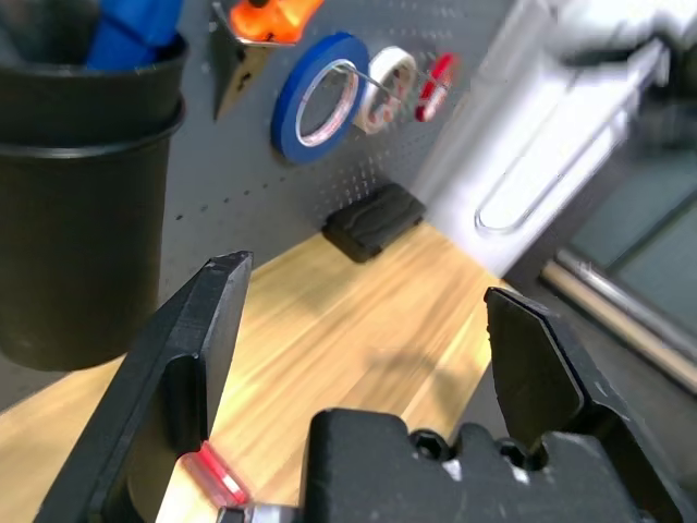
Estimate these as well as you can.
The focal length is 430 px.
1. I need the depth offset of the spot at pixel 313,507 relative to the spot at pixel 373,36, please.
-33.4 centimeters.
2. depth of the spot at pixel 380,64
40.2 centimeters.
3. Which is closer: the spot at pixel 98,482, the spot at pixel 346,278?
The spot at pixel 98,482.
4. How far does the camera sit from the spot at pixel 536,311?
10.1 centimeters.
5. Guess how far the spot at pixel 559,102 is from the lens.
78.5 centimeters.
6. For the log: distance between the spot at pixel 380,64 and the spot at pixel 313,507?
41.3 centimeters.
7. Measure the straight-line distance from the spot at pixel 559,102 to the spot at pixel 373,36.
55.3 centimeters.
